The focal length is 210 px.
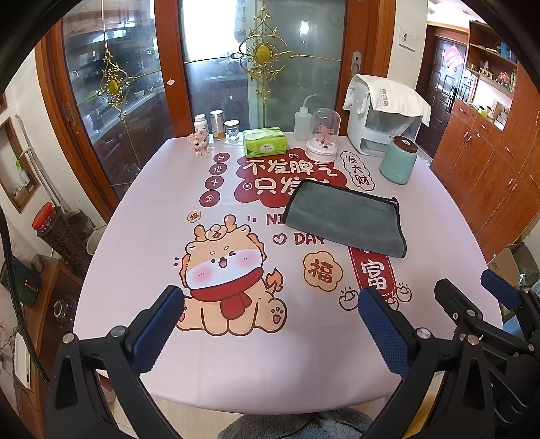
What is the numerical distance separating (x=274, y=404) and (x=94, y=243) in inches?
60.76

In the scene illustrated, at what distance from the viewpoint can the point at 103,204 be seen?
1.066 metres

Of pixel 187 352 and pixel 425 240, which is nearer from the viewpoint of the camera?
pixel 187 352

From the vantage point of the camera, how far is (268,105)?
74.0cm

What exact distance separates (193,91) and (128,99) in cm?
34.2

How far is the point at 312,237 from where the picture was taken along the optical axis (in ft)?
1.468

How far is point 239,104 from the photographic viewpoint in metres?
0.724

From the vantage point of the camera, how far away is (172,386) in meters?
0.249

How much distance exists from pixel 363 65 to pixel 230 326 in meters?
0.928

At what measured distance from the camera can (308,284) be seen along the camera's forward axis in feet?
1.246

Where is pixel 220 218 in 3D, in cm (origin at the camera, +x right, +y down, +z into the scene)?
(-11.3, -2.5, 48.5)

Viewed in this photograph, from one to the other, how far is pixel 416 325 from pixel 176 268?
0.514 meters

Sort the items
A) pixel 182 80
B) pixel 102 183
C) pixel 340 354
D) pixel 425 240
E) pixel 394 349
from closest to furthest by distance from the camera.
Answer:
pixel 394 349 → pixel 340 354 → pixel 425 240 → pixel 182 80 → pixel 102 183

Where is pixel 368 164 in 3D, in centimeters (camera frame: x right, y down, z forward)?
(34.9, -22.3, 64.2)

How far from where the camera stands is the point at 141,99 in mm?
666

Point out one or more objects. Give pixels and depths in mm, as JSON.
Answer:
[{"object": "pink printed tablecloth", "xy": [142, 236], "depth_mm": 448}, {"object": "grey towel", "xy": [344, 218], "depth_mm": 472}]

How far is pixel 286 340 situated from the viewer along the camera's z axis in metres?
0.313

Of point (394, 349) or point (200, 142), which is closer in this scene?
point (394, 349)
